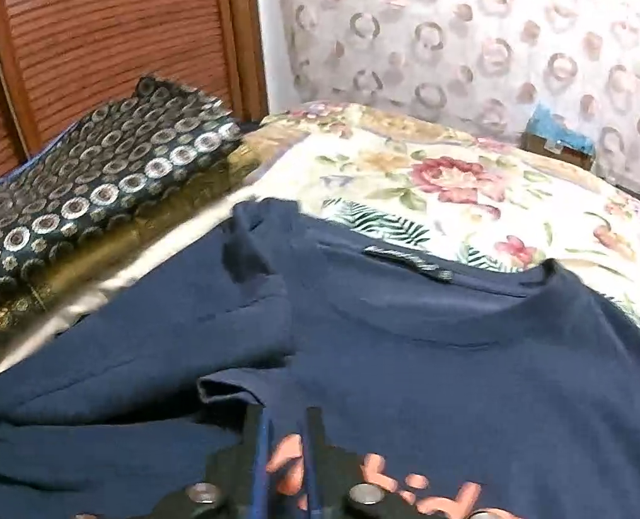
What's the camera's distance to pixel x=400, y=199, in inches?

33.4 inches from the camera.

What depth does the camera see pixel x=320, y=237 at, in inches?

9.2 inches or so.

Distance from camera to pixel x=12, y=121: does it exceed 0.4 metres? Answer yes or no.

Yes

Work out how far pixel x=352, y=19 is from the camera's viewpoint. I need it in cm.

Looks like 172.3 centimetres.

